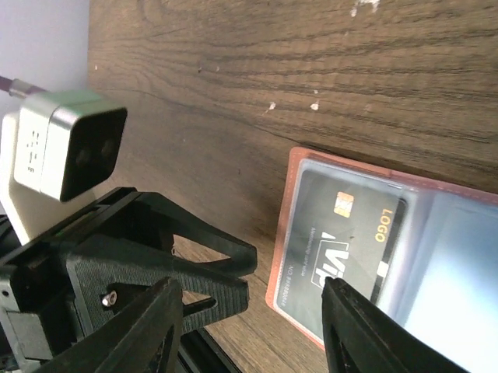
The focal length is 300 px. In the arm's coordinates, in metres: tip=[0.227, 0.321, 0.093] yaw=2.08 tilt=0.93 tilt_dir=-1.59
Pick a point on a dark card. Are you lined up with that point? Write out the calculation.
Dark card: at (345, 224)
Spot straight below the gripper: (364, 258)
Offset right in the image: about -0.010 m
Offset up in the image: about 0.015 m
Image right, in the arm's axes = (cos(yaw), sin(yaw)) = (cos(2.08), sin(2.08)) = (-0.487, 0.873)
Image up, in the arm's axes = (-sin(yaw), cos(yaw)) = (-0.873, -0.487)
Move = offset right * image right + offset up * image up = -0.010 * (-0.487, 0.873) + 0.015 * (-0.873, -0.487) = (-0.008, -0.016) m
Target = tip + move = (0.227, 0.321) + (-0.008, -0.016) = (0.219, 0.305) m
Distance to move = sqrt((-0.008)^2 + (-0.016)^2) = 0.018 m
Lined up (within 0.02 m)? 0.018 < 0.02, so yes
